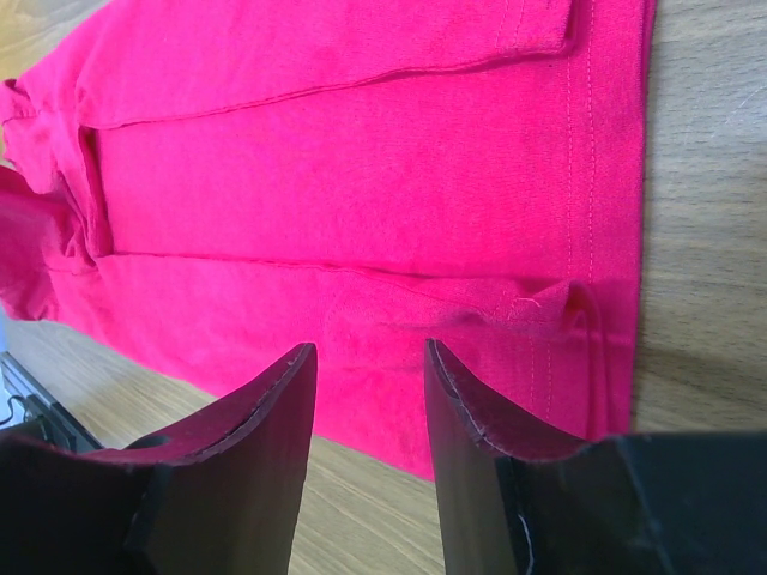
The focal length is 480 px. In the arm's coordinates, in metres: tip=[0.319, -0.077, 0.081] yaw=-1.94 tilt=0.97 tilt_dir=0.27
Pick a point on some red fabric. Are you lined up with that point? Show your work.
Red fabric: at (363, 179)
Going straight down, the gripper lands at: (444, 328)
Offset right in the picture ≈ -0.047 m
Offset up in the picture ≈ 0.059 m
Picture right, in the arm's axes = (cos(yaw), sin(yaw)) = (cos(-1.94), sin(-1.94)) = (-0.361, -0.933)
Picture up, in the arm's axes = (-sin(yaw), cos(yaw)) = (0.933, -0.361)
Move = offset right · picture right + offset up · picture up = -0.047 · (-0.361, -0.933) + 0.059 · (0.933, -0.361) = (0.072, 0.023) m
Goal = tip + move = (0.319, -0.077) + (0.072, 0.023) = (0.391, -0.054) m
Distance to move = √(0.072² + 0.023²) = 0.076 m
Lined up (within 0.02 m)? 0.076 ≥ 0.02, so no
